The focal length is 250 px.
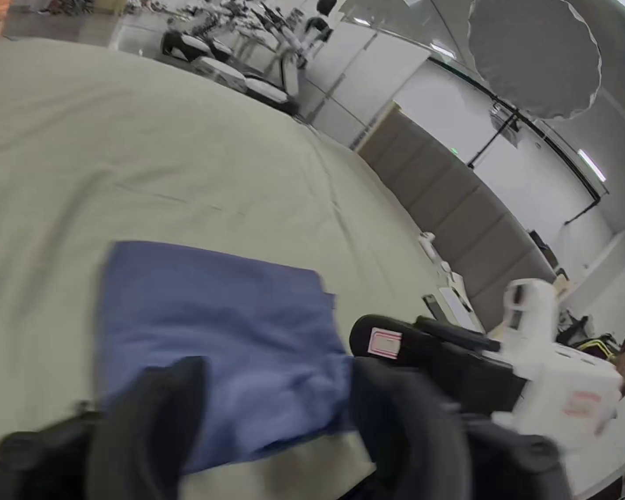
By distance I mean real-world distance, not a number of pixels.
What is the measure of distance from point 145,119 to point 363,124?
9.283 ft

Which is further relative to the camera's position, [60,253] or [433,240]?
[433,240]

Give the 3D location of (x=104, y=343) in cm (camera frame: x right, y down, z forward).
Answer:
(-13.9, 6.5, 12.2)

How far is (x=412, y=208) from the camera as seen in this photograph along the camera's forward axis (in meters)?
1.090

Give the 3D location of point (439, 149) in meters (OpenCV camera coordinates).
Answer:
(0.596, -0.456, 1.012)

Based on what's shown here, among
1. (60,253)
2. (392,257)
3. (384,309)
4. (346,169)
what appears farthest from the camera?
(346,169)

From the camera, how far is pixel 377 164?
1.253 meters

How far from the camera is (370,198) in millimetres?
839

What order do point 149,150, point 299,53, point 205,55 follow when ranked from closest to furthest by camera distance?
point 149,150, point 299,53, point 205,55

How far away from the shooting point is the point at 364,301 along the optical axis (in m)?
0.390

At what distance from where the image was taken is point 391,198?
3.487 feet

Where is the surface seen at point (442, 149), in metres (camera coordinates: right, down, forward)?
(0.606, -0.454, 1.004)

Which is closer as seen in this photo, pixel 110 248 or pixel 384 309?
pixel 110 248

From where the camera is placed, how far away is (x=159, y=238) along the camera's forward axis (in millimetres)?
217

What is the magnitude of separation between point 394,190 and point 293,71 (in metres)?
1.979

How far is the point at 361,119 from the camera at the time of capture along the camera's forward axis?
274.9cm

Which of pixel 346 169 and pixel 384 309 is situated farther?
pixel 346 169

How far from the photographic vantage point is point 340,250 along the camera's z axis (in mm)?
450

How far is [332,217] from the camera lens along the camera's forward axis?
1.712 feet

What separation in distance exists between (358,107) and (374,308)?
3076 mm

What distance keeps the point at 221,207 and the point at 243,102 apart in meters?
0.672

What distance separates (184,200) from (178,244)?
3.61 inches

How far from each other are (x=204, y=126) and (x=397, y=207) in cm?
81.4
